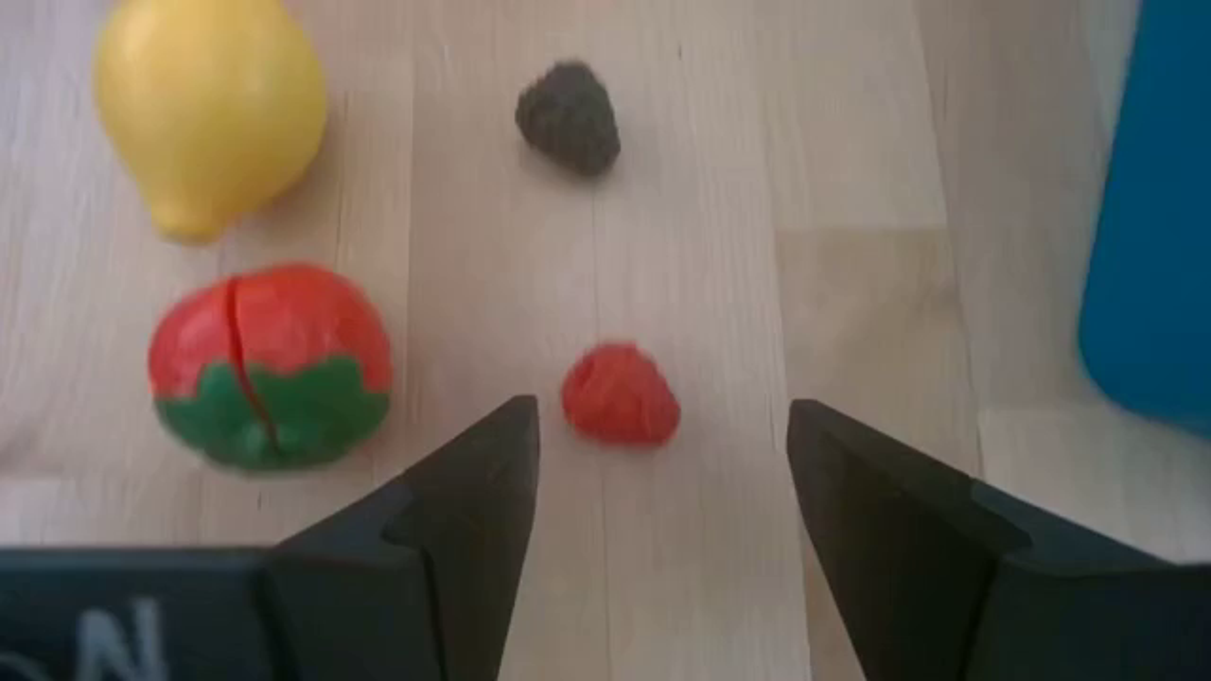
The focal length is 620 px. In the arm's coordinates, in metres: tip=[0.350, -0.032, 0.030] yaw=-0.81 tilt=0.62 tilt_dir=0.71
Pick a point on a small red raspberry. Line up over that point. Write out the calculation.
Small red raspberry: at (619, 403)
Where the gripper would land: (643, 455)
Error right in the image ≈ -0.007 m
Error up in the image ≈ 0.010 m
Image right, in the arm's axes = (cos(yaw), sin(yaw)) = (cos(-0.81), sin(-0.81)) = (0.689, -0.724)
Image up, in the arm's axes = (-sin(yaw), cos(yaw)) = (0.724, 0.689)
Move = error right × image right + error up × image up = -0.007 × (0.689, -0.724) + 0.010 × (0.724, 0.689) = (0.002, 0.012) m
New position = tip + move = (0.350, -0.032) + (0.002, 0.012) = (0.352, -0.020) m
Distance to move = √(0.002² + 0.012²) = 0.012 m
Lined up before the move (within 0.02 m)? 0.012 < 0.02, so yes
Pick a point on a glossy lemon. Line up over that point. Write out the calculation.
Glossy lemon: at (209, 76)
Where the gripper would land: (643, 455)
Error right in the image ≈ -0.090 m
Error up in the image ≈ 0.071 m
Image right, in the arm's axes = (cos(yaw), sin(yaw)) = (cos(-0.81), sin(-0.81)) = (0.689, -0.724)
Image up, in the arm's axes = (-sin(yaw), cos(yaw)) = (0.724, 0.689)
Move = error right × image right + error up × image up = -0.090 × (0.689, -0.724) + 0.071 × (0.724, 0.689) = (-0.011, 0.114) m
New position = tip + move = (0.350, -0.032) + (-0.011, 0.114) = (0.339, 0.082) m
Distance to move = √((-0.011)² + 0.114²) = 0.115 m
Lined up before the move (within 0.02 m)? 0.115 ≥ 0.02, so no
